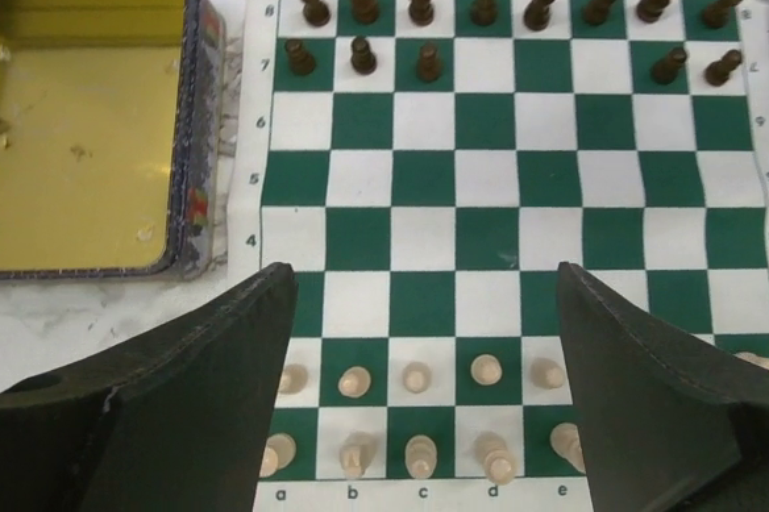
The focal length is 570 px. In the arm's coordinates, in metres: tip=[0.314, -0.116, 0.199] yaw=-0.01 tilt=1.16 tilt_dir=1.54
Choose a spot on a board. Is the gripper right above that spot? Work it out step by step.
Board: at (420, 188)
Spot straight below the gripper: (424, 327)
Offset right in the picture: about -0.002 m
Offset up in the picture: about 0.080 m
Picture right, in the arm's axes = (cos(yaw), sin(yaw)) = (cos(-0.01), sin(-0.01)) = (1.000, -0.010)
Picture up, in the arm's axes = (-sin(yaw), cos(yaw)) = (0.010, 1.000)
Move = offset right * picture right + offset up * picture up = -0.002 * (1.000, -0.010) + 0.080 * (0.010, 1.000) = (-0.001, 0.080) m
Target = tip + move = (0.314, -0.116) + (-0.001, 0.080) = (0.313, -0.036) m
Distance to move = sqrt((-0.001)^2 + 0.080^2) = 0.080 m
Lined up (within 0.02 m)? 0.080 >= 0.02, so no
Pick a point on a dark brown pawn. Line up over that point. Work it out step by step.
Dark brown pawn: at (719, 70)
Spot straight below the gripper: (424, 327)
Offset right in the picture: about 0.180 m
Offset up in the picture: about 0.152 m
Picture right, in the arm's axes = (cos(yaw), sin(yaw)) = (cos(-0.01), sin(-0.01)) = (1.000, -0.010)
Picture up, in the arm's axes = (-sin(yaw), cos(yaw)) = (0.010, 1.000)
Move = offset right * picture right + offset up * picture up = 0.180 * (1.000, -0.010) + 0.152 * (0.010, 1.000) = (0.182, 0.150) m
Target = tip + move = (0.314, -0.116) + (0.182, 0.150) = (0.496, 0.034) m
Distance to move = sqrt(0.182^2 + 0.150^2) = 0.236 m
Lined up before the move (within 0.02 m)? 0.236 >= 0.02, so no
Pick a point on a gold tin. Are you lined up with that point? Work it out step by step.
Gold tin: at (67, 192)
Spot straight below the gripper: (424, 327)
Offset right in the picture: about -0.207 m
Offset up in the picture: about 0.077 m
Picture right, in the arm's axes = (cos(yaw), sin(yaw)) = (cos(-0.01), sin(-0.01)) = (1.000, -0.010)
Picture up, in the arm's axes = (-sin(yaw), cos(yaw)) = (0.010, 1.000)
Move = offset right * picture right + offset up * picture up = -0.207 * (1.000, -0.010) + 0.077 * (0.010, 1.000) = (-0.206, 0.079) m
Target = tip + move = (0.314, -0.116) + (-0.206, 0.079) = (0.108, -0.037) m
Distance to move = sqrt((-0.206)^2 + 0.079^2) = 0.221 m
Lined up (within 0.02 m)? 0.221 >= 0.02, so no
